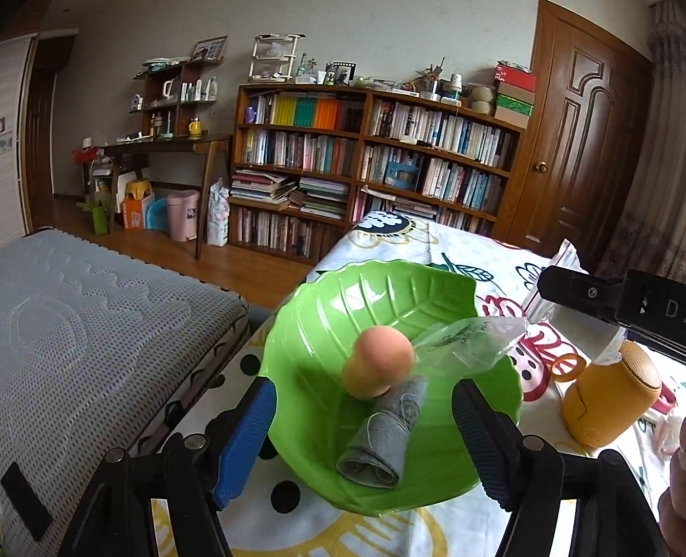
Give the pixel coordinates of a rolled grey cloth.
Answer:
[381, 439]

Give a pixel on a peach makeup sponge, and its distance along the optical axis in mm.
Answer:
[379, 361], 162 mm

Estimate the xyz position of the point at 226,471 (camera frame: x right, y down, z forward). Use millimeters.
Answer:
(-32, 50, 63)

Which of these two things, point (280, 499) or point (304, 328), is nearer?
point (280, 499)

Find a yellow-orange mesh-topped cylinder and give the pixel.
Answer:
(606, 400)

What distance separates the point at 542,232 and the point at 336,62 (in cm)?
157.6

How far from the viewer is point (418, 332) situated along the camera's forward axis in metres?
0.262

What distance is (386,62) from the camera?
4.488 ft

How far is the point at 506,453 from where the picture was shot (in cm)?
6.2

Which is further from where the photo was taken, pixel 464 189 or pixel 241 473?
pixel 464 189

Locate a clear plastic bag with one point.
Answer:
(469, 342)

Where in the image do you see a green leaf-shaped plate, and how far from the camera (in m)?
(313,342), 0.214 m

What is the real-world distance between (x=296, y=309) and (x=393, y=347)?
0.255 feet

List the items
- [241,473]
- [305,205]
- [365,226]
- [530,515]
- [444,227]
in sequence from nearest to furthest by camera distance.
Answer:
1. [530,515]
2. [241,473]
3. [365,226]
4. [444,227]
5. [305,205]

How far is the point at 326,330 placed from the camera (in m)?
0.231

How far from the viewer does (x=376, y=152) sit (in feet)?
4.965

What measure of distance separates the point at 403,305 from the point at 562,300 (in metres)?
0.175

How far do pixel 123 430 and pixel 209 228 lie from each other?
1653 mm

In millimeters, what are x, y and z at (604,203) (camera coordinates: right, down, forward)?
(1611, -516, 1308)

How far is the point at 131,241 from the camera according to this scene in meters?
1.827

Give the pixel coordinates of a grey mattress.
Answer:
(69, 342)

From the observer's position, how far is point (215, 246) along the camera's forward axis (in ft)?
6.267

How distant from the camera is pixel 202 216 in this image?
169.4 centimetres
